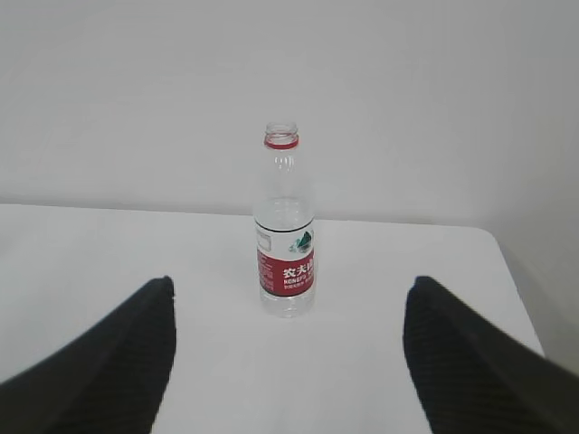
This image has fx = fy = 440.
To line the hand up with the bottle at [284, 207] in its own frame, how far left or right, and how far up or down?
Right by 0.1 inches / down by 4.3 inches.
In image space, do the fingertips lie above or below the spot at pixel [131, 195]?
Below.
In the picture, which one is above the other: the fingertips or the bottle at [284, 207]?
The bottle at [284, 207].
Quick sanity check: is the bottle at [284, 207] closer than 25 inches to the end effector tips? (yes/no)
Yes.
